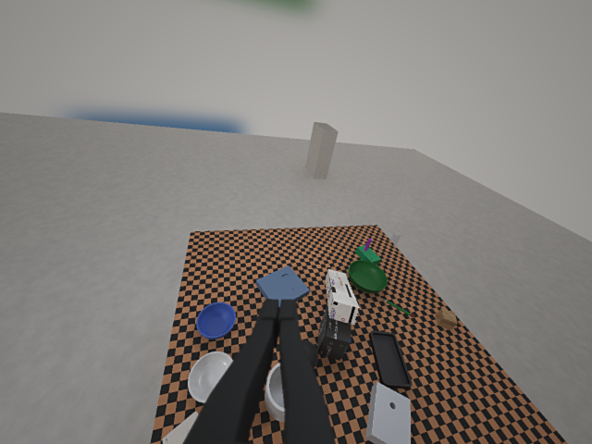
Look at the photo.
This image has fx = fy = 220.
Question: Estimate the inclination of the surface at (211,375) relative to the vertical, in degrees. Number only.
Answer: 90

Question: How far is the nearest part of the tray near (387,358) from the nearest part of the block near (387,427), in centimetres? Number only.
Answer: 1.2

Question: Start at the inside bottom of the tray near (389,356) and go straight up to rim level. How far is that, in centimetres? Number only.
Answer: 0.8

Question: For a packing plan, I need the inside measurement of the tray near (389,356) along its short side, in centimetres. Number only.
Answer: 5.4

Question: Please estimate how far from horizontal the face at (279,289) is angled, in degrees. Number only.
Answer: 0

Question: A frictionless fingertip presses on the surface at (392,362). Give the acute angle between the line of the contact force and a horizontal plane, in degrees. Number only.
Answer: 90

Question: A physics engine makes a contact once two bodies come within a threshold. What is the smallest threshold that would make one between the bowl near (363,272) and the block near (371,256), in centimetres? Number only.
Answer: 2.0

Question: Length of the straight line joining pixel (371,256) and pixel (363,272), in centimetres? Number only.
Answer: 7.0

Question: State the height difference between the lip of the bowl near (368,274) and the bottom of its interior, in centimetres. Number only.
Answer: 3.2

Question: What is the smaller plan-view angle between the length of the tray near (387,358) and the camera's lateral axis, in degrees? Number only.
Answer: 89

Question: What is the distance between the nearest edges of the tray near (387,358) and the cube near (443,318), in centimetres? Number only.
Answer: 14.9

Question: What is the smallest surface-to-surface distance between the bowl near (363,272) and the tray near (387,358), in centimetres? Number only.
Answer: 10.2

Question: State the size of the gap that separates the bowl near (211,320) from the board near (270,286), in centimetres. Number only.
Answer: 9.0

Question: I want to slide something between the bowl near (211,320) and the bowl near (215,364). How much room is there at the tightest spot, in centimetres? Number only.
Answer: 2.3

